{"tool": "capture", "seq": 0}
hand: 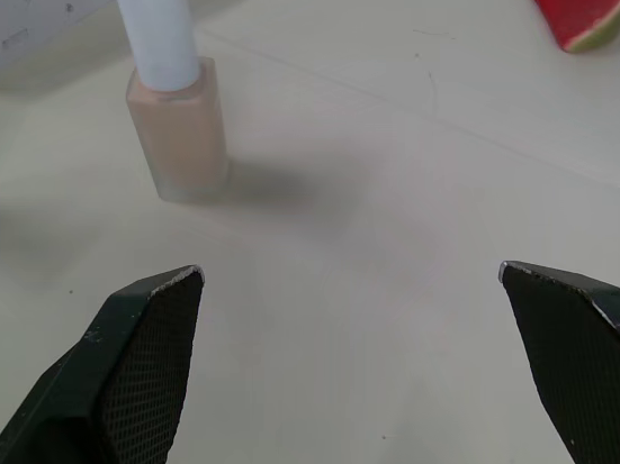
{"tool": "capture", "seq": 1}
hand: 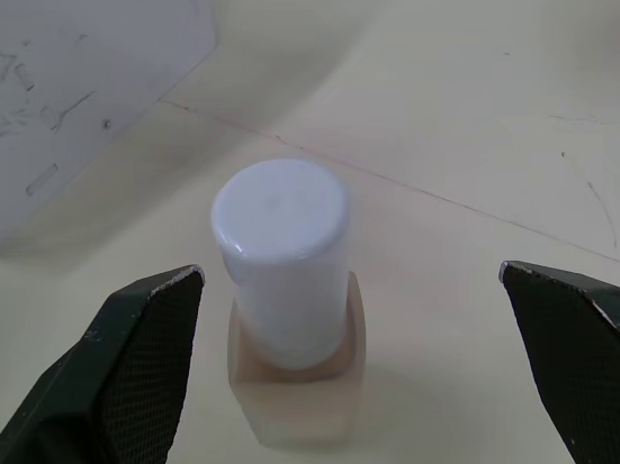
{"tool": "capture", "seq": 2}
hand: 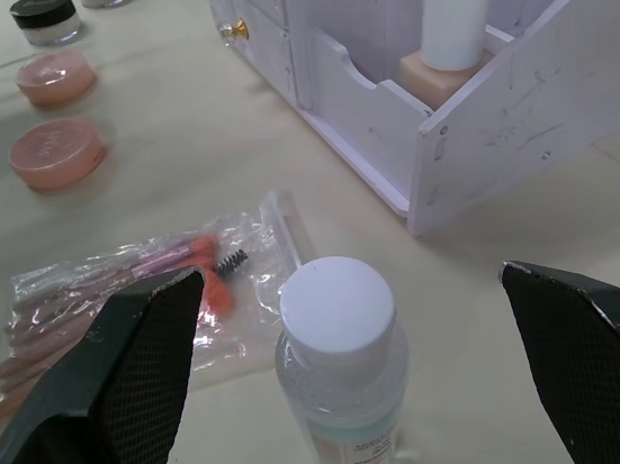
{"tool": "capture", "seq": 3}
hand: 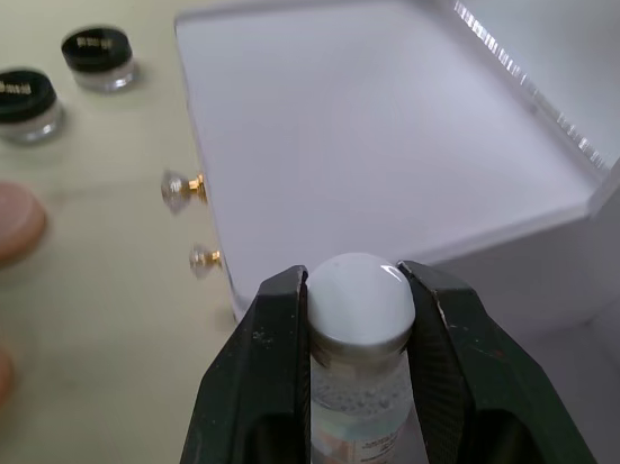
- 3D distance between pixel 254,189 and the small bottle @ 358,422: 7.6 cm
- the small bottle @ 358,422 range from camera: 10.2 cm
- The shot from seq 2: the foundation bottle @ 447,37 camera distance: 16.9 cm
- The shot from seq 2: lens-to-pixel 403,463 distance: 15.1 cm
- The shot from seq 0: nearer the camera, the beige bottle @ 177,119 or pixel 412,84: the beige bottle @ 177,119
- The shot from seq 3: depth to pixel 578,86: 16.4 cm
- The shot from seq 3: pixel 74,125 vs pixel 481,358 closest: pixel 481,358
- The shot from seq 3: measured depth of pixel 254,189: 14.2 cm
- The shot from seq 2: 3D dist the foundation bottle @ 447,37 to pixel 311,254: 11.1 cm
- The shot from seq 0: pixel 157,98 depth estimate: 17.4 cm
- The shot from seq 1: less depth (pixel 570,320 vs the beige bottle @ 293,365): pixel 570,320
